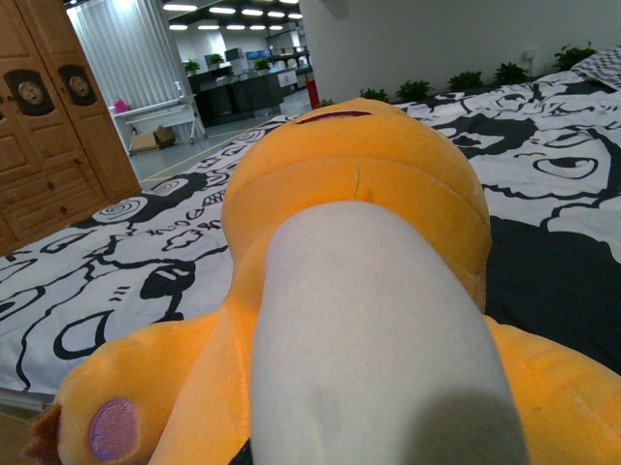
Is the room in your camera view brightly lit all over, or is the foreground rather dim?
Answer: The foreground is rather dim
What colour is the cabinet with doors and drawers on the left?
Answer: Brown
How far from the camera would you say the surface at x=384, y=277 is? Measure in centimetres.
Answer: 10.5
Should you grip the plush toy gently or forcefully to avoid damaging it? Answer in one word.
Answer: Gently
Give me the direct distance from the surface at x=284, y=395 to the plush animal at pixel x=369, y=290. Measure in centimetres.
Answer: 3.4
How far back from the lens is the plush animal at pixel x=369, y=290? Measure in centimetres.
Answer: 10.1
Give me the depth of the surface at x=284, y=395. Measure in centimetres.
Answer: 8.7
